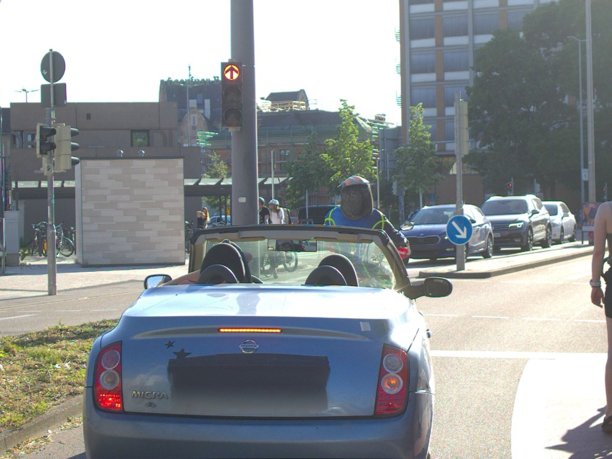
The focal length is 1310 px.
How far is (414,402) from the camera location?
228 inches

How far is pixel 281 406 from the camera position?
5.85 m

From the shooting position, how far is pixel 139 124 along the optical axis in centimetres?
7222

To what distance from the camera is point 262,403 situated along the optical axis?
18.9 feet

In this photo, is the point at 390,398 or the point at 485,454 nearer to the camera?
the point at 390,398

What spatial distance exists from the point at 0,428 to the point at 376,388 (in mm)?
3280

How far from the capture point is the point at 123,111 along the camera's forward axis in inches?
2835

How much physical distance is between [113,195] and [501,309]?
17533mm

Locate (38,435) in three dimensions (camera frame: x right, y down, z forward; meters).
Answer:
(-1.70, 1.30, 8.29)

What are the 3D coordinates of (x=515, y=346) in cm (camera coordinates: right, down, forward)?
(227, 126, 1427)

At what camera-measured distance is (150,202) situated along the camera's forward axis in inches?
1363

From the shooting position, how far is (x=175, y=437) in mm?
5750

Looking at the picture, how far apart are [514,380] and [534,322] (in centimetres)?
563

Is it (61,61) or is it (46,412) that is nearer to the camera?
(46,412)

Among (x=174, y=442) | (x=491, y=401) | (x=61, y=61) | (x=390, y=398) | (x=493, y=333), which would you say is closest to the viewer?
(x=174, y=442)

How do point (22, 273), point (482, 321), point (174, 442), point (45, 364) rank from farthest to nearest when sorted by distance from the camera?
point (22, 273) > point (482, 321) > point (45, 364) > point (174, 442)

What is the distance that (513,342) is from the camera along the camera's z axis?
14.7 metres

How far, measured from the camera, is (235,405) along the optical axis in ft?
19.4

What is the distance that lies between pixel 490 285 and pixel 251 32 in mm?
9319

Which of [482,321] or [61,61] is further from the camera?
[61,61]

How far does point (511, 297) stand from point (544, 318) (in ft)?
12.3

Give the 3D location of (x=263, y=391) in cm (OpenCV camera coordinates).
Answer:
(-19, 73, 590)

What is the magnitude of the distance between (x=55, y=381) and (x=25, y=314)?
9420 mm
